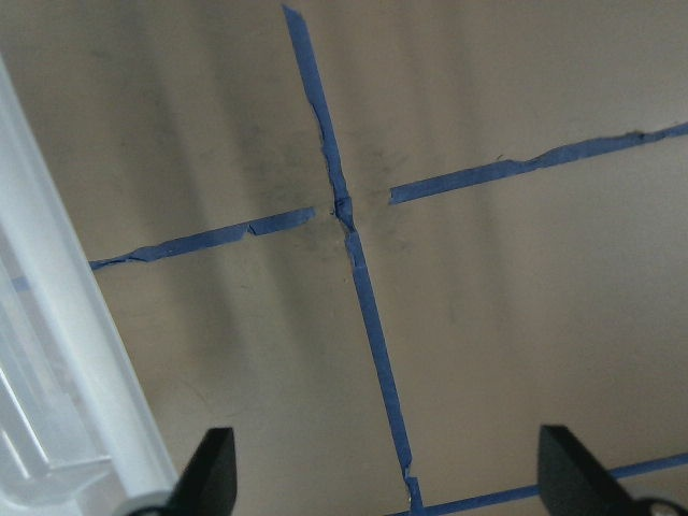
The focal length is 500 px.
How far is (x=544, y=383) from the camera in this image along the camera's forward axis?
0.337 m

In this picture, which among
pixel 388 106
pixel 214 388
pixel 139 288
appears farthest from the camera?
pixel 214 388

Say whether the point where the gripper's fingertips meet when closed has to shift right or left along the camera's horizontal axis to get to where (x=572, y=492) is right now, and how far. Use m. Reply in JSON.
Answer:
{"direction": "right", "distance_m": 0.044}

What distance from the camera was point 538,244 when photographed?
30.7 cm

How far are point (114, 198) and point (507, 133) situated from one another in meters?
0.233

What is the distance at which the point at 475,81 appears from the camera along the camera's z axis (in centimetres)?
27.8

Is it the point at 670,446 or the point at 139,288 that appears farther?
the point at 670,446

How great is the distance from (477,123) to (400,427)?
0.683ft

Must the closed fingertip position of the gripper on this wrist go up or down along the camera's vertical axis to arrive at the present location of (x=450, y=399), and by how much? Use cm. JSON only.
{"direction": "down", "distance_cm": 3.9}

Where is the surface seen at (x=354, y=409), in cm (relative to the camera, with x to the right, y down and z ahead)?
(0.3, 10.6, 34.0)

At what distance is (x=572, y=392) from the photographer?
34.0cm

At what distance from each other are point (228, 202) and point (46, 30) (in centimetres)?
13.1

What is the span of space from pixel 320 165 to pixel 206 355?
5.73 inches

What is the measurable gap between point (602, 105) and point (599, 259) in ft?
0.306

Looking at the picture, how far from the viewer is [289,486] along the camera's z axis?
0.359 m

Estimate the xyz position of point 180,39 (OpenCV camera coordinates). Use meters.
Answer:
(-0.092, -0.117, 0.268)

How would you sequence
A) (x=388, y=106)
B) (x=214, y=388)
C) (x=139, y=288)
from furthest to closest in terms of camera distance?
1. (x=214, y=388)
2. (x=139, y=288)
3. (x=388, y=106)

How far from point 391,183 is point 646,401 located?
236mm

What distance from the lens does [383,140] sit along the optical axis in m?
0.286

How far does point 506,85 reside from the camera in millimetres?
279

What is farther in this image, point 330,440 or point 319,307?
point 330,440

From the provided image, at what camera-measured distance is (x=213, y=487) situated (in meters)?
0.123

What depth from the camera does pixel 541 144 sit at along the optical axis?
289 millimetres

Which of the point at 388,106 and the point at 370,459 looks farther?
the point at 370,459

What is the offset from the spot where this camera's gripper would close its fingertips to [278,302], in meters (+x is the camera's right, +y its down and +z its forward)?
(-0.056, -0.030, 0.156)

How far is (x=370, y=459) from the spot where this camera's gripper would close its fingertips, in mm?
212

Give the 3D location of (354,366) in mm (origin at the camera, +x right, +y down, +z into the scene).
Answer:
(2, 74, 330)
